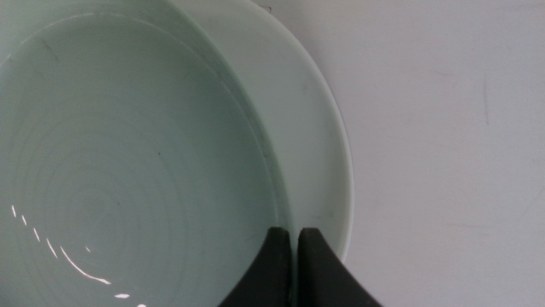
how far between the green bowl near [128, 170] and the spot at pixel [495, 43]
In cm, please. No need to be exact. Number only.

16

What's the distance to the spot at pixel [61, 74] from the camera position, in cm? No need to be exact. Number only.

16

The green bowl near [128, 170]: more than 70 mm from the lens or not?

Yes.

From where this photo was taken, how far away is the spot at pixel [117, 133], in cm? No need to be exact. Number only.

16

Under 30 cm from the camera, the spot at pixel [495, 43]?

Yes.

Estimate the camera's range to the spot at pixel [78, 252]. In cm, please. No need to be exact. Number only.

16

